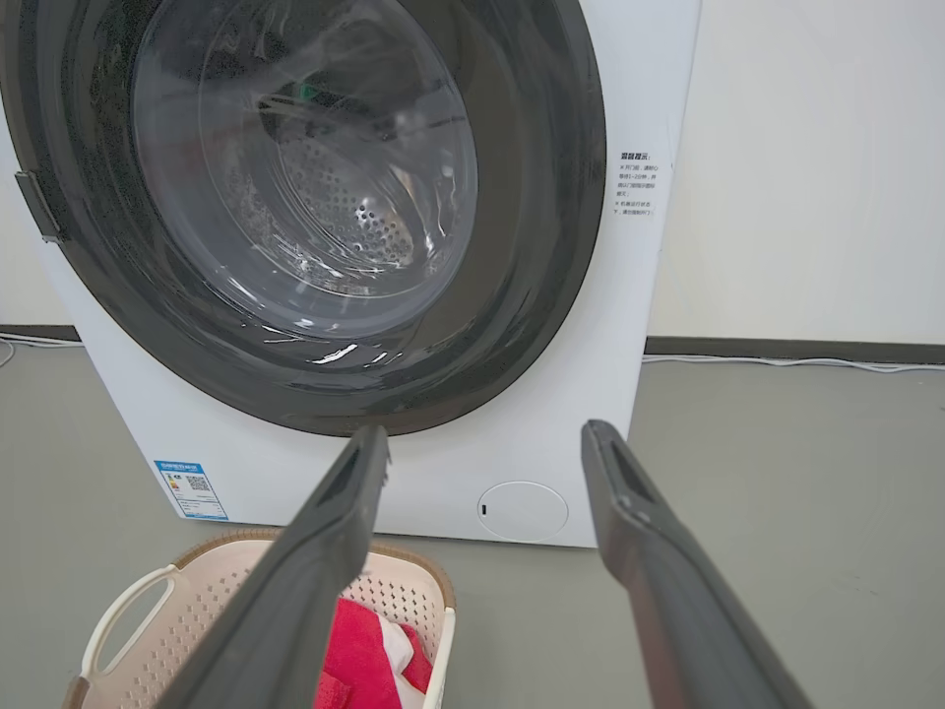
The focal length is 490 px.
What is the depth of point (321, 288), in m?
0.52
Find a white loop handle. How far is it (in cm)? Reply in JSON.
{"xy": [167, 572], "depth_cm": 49.3}
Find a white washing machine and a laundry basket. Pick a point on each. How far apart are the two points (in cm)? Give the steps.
White washing machine: at (343, 183), depth ≈ 47.4 cm
Laundry basket: at (400, 587), depth ≈ 52.7 cm
Offset in the image plane ≈ 42.0 cm
Depth offset = 52.7 − 47.4 = 5.3 cm
Straight-line distance = √(offset in the image plane² + depth offset²) = √(42.0² + 5.3²) = 42.3 cm
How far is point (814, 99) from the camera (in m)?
0.81
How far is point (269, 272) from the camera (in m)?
0.52
